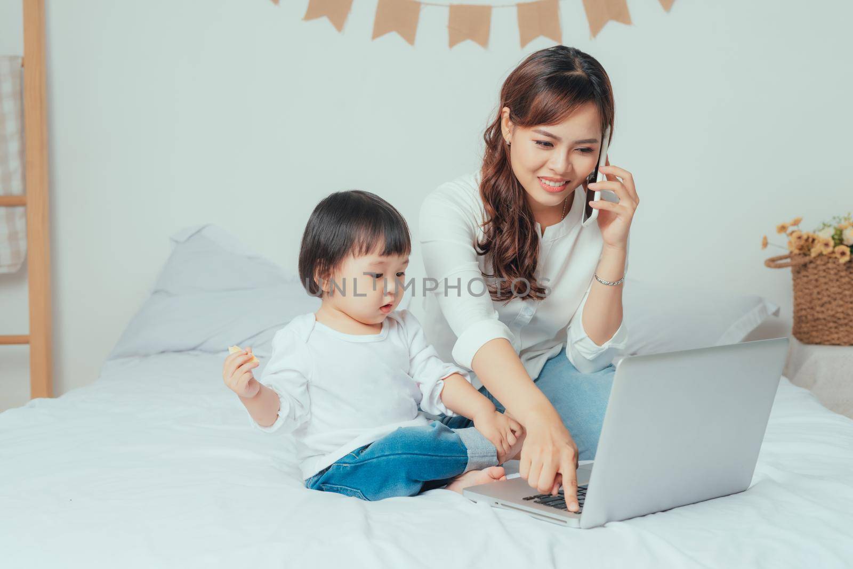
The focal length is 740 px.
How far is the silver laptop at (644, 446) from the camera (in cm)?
83.2
